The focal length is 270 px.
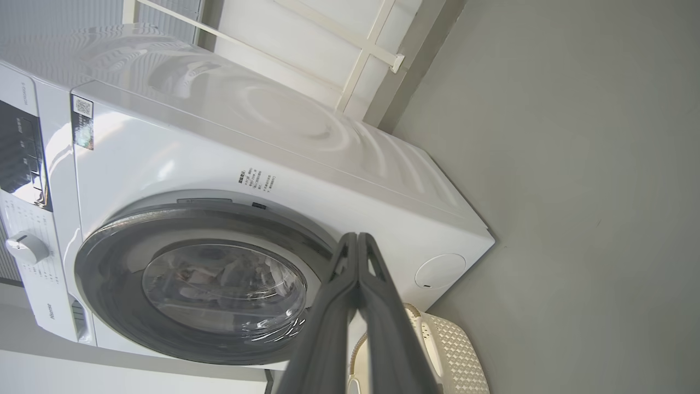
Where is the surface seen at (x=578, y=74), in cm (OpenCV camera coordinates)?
(39.5, -20.6, 44.1)

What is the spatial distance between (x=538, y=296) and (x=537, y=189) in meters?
0.178

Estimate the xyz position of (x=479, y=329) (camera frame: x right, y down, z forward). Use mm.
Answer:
(238, 248, 477)

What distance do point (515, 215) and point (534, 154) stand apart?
119 millimetres

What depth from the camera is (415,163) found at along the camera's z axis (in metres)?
0.616

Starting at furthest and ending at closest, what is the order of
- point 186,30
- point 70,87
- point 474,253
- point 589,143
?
point 186,30 > point 474,253 > point 589,143 > point 70,87

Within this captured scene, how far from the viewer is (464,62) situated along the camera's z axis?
2.539 feet

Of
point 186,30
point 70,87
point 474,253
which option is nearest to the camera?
point 70,87

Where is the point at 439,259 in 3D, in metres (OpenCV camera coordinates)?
(0.165, 0.120, 0.482)

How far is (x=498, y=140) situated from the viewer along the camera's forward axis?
57.0cm

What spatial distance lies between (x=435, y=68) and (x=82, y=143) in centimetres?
95.0

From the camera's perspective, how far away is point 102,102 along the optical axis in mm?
284

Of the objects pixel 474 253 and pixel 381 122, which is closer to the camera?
pixel 474 253

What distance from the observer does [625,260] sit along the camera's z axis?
1.034 feet

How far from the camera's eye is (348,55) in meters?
1.009

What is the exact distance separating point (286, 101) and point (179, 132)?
0.282m

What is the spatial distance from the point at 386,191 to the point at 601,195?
304 millimetres

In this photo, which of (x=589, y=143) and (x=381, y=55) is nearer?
(x=589, y=143)

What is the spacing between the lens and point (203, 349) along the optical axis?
549 mm

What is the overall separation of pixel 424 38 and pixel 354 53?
261 mm

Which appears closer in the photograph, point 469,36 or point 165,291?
point 165,291

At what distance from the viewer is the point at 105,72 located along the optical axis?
0.329 m

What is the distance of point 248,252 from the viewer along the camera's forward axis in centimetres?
42.4
